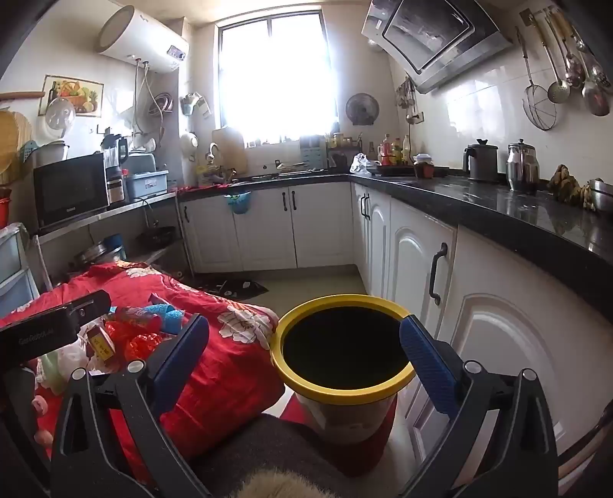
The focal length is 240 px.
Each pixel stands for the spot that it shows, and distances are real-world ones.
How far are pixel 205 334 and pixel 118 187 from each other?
1362mm

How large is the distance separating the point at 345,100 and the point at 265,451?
225.9 centimetres

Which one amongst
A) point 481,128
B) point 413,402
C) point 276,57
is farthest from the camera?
point 276,57

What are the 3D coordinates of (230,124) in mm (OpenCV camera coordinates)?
(-718, -1230, 1951)

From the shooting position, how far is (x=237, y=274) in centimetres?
177.1

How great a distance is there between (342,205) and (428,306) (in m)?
1.155

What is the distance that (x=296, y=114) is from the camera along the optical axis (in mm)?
1898

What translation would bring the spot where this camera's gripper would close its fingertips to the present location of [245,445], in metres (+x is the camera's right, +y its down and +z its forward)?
(-0.072, 0.193, 0.071)

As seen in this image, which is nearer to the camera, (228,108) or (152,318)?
(152,318)

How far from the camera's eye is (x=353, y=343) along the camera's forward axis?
0.512 m

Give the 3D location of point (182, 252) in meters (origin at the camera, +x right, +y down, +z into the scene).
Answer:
(-0.963, 0.008, 1.677)

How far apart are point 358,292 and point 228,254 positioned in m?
0.976

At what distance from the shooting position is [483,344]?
24.6 centimetres

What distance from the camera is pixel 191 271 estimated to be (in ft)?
5.685

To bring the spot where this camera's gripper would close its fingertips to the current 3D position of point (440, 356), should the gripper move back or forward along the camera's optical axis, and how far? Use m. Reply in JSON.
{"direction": "back", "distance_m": 0.057}

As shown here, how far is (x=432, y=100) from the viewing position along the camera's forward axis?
110.9 cm

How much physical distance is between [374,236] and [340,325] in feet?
1.950

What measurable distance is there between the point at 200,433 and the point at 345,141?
2017mm

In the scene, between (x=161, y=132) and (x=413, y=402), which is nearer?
(x=413, y=402)

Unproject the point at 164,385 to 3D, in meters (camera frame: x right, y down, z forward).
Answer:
(-0.051, 0.048, 0.064)

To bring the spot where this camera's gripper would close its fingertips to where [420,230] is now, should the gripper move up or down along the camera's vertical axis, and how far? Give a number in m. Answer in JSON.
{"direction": "up", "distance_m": 0.085}

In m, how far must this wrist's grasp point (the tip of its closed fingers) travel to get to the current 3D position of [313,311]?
0.367

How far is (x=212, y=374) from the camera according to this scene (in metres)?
0.254

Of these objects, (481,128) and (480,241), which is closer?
(480,241)

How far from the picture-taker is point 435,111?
111.8 cm

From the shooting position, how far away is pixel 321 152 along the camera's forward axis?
6.243 feet

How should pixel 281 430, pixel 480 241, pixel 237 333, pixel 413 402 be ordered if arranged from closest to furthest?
pixel 281 430 < pixel 480 241 < pixel 237 333 < pixel 413 402
